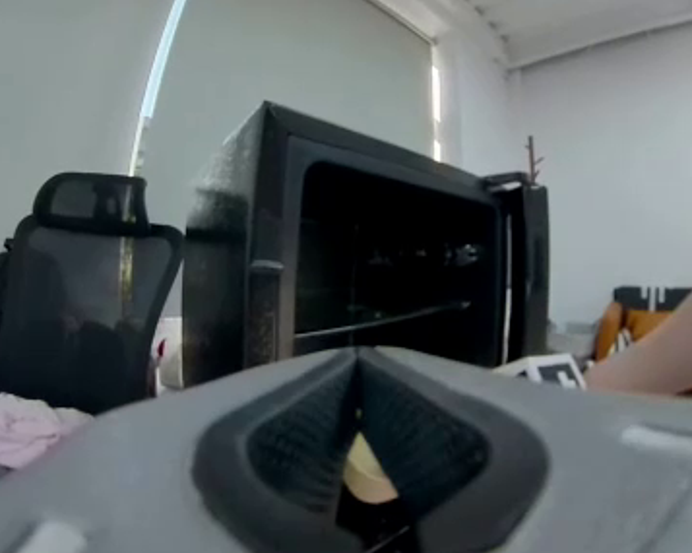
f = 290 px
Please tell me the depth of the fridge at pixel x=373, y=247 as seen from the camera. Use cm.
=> It's roughly 53.9 cm from the lens.
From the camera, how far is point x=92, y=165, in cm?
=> Depth: 79.8 cm.
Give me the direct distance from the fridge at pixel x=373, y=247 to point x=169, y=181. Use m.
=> They're about 0.901 m apart.
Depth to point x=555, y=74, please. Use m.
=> Somewhere near 1.893 m.
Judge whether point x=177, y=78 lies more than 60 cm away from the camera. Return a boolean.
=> True
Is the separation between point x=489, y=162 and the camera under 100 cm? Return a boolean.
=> False
